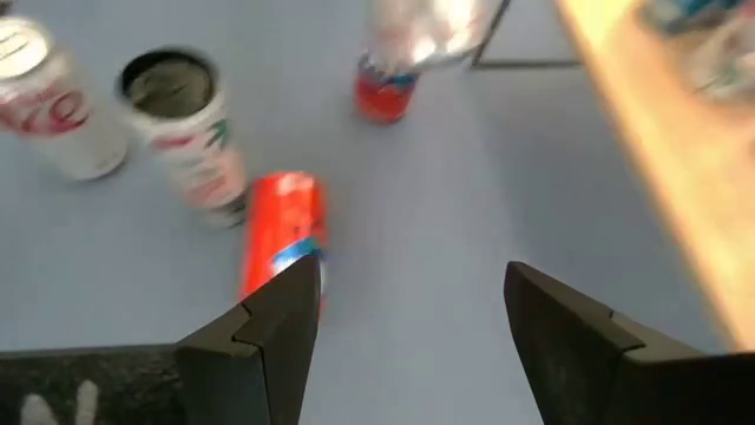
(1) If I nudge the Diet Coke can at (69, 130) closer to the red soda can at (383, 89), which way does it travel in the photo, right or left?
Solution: right
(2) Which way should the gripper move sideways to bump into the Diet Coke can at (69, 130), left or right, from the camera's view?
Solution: left
